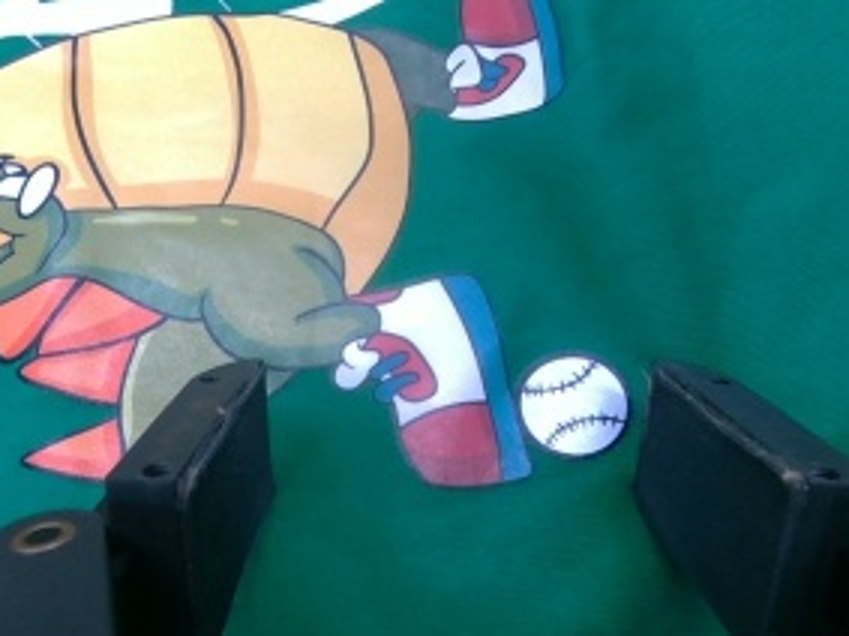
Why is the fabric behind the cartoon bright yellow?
It's green, not yellow.
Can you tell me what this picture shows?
A green fabric printed with a cartoon turtle-like character in chunky shoes and a white ball with stitching, seen between two black gripper jaws.
Jaw opening for the printed baseball located at (574, 403) in centimetres? Answer in a sentence.
My estimate is 1.9cm.
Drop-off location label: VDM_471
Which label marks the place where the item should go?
The item should go to the location labelled VDM_471.
Along the viewing direction, how far away is the printed baseball located at (574, 403) in centimetres? Answer in a sentence.
That's 11.3cm.
